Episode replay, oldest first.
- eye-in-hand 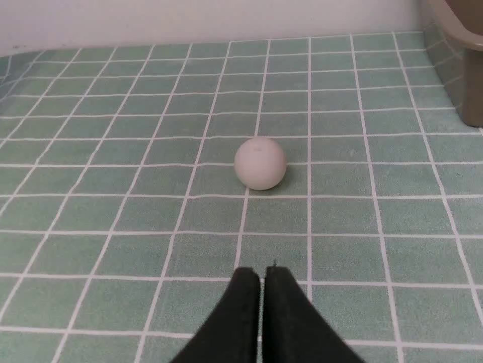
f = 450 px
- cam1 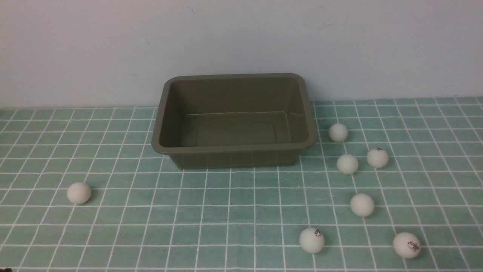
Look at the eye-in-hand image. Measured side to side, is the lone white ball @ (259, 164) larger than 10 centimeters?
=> no
